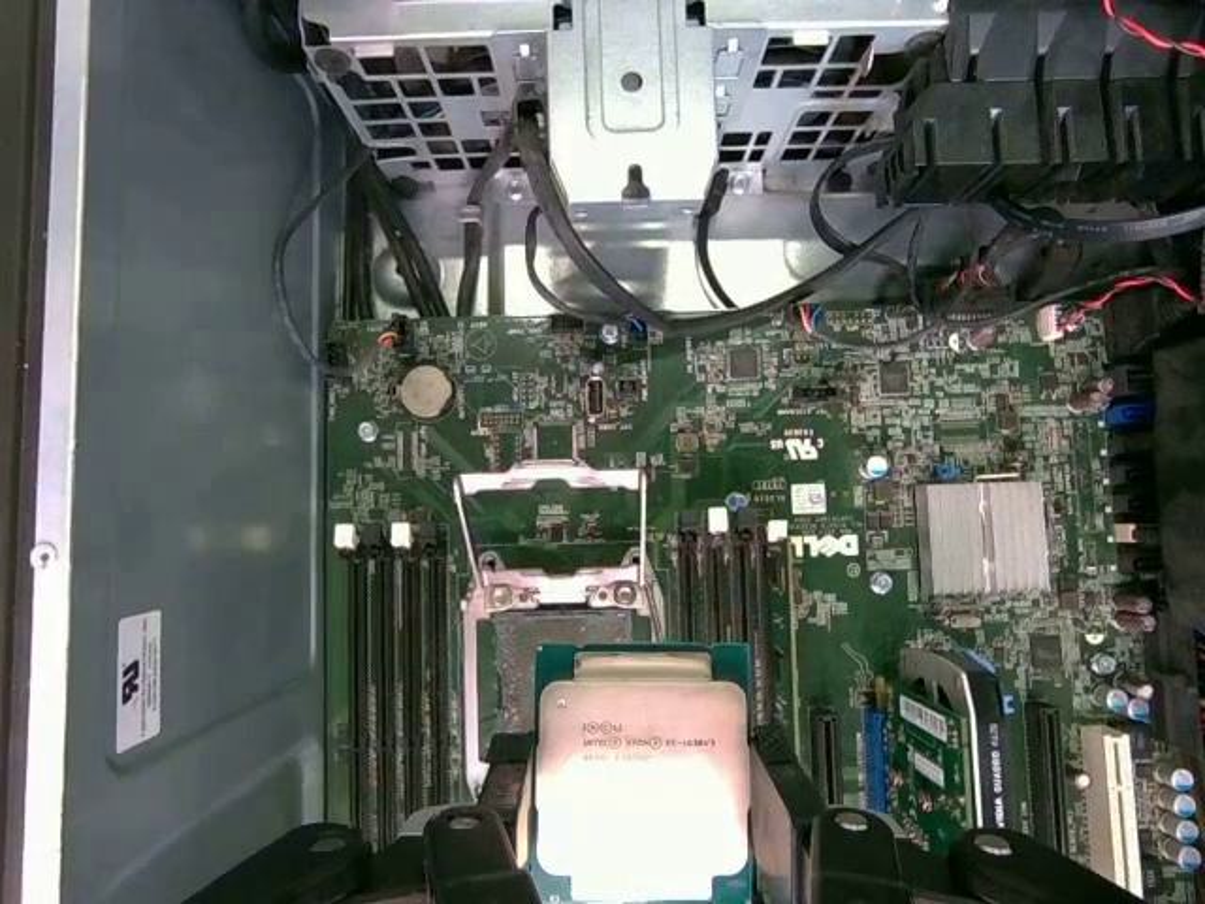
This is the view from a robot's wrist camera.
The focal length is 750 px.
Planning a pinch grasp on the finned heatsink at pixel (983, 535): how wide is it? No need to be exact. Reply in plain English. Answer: In reality, the finned heatsink at pixel (983, 535) is 5 centimeters wide.
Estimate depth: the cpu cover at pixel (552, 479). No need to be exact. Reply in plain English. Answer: The range from the camera to the cpu cover at pixel (552, 479) is 29 centimeters.
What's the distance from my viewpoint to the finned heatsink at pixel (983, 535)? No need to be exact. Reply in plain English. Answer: Looking through the camera, the finned heatsink at pixel (983, 535) is about 28 centimeters away.
